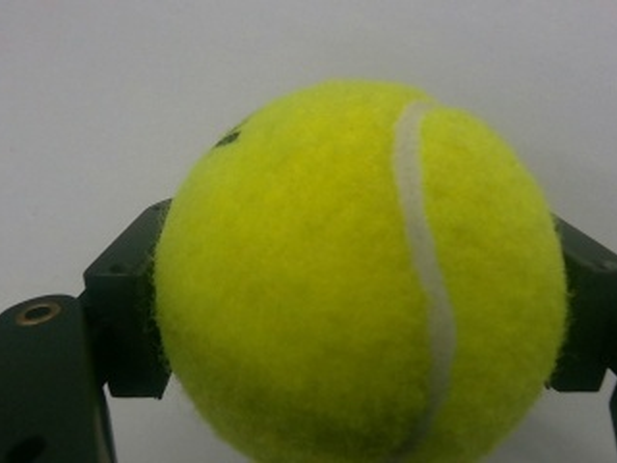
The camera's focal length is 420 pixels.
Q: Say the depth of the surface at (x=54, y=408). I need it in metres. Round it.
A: 0.05 metres.
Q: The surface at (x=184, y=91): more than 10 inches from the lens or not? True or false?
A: False.
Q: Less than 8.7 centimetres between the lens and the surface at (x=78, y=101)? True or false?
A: False.
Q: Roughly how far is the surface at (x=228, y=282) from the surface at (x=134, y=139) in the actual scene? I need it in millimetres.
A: 149 millimetres.
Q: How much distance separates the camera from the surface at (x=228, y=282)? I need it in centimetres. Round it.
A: 6 centimetres.
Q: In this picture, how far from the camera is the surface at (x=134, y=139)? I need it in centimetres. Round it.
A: 18 centimetres.
